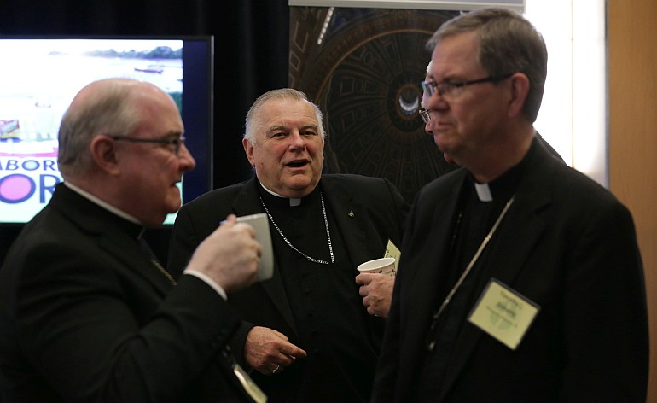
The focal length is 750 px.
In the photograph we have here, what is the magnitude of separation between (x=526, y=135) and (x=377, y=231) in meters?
1.16

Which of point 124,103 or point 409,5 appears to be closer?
point 124,103

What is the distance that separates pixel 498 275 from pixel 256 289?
4.06ft

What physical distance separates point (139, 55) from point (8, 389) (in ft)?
10.1

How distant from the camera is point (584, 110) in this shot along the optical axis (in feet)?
15.7

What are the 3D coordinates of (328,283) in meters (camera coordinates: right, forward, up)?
(0.00, 2.82, -0.31)

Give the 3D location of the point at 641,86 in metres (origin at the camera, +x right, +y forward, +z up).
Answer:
(1.88, 4.51, 0.69)

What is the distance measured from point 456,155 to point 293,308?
3.65ft

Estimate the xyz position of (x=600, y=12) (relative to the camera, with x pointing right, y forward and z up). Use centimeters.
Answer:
(167, 459, 116)

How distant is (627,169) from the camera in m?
4.53

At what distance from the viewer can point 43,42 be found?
14.3ft

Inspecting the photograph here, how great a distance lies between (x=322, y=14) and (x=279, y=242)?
1.94 metres

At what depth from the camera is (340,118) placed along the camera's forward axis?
4406mm

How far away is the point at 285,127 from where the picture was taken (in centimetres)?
293

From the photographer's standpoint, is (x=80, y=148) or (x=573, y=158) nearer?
(x=80, y=148)

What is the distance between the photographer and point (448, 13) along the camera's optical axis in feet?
14.9

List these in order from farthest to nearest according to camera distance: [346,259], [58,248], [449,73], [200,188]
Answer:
[200,188] → [346,259] → [449,73] → [58,248]

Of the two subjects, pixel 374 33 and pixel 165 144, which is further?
pixel 374 33

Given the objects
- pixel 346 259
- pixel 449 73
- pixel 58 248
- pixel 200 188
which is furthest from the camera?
pixel 200 188

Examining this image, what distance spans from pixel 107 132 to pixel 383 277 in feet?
3.88

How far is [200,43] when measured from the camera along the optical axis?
434 centimetres

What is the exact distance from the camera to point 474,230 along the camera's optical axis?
194 centimetres

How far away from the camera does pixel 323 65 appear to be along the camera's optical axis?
173 inches
